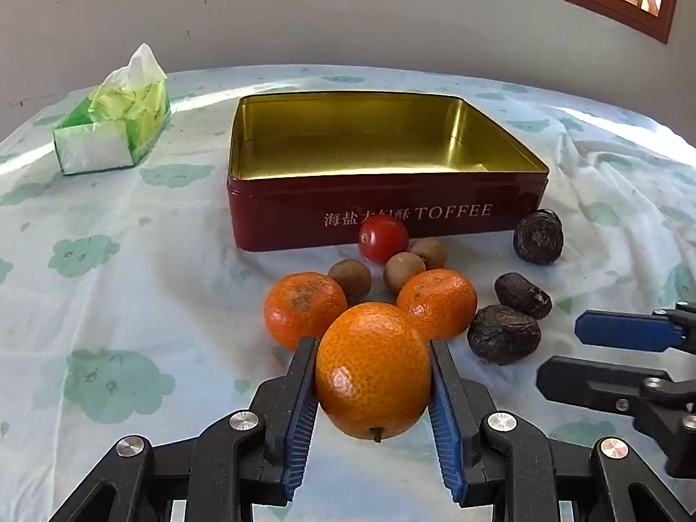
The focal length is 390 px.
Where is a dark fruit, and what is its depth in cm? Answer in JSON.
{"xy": [502, 333], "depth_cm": 17.7}
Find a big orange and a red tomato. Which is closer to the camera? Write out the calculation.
Big orange: pixel (374, 365), depth ≈ 9.6 cm
Red tomato: pixel (381, 232), depth ≈ 23.2 cm
Comparison: 9.6 < 23.2
Answer: big orange
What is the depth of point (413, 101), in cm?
38.7
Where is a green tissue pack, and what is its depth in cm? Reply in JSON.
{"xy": [114, 125], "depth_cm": 28.7}
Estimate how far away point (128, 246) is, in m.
0.23
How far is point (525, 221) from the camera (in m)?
0.26
